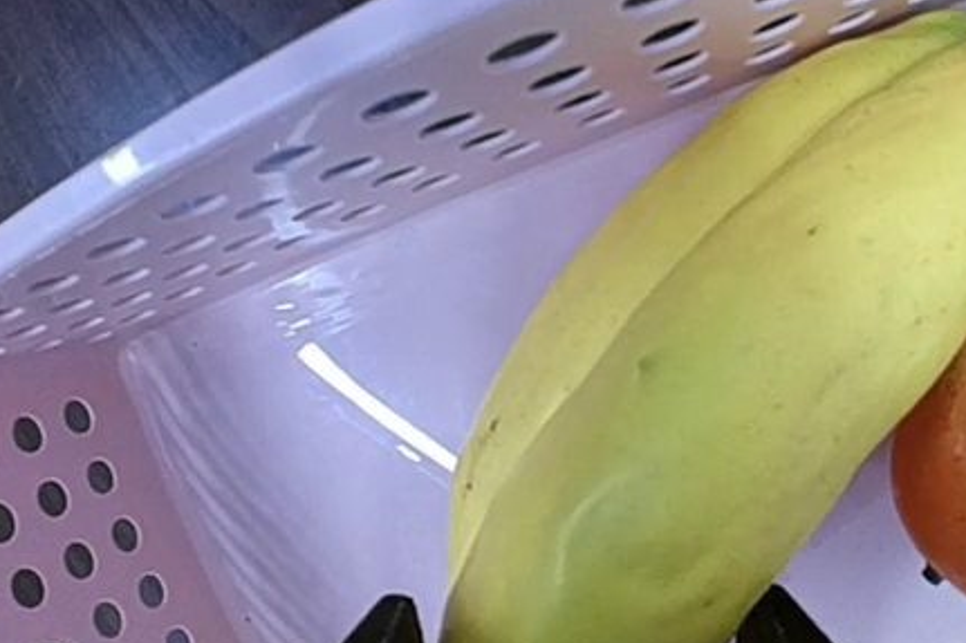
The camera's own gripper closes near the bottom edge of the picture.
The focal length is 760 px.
Depth aside, aligning with the banana at (x=727, y=415) needs a move of 1.4 cm to the right and 4.0 cm up.
Ignoring sideways offset, the basket at (x=149, y=440) is ahead of the fingertips along the approach axis by 6.2 cm.
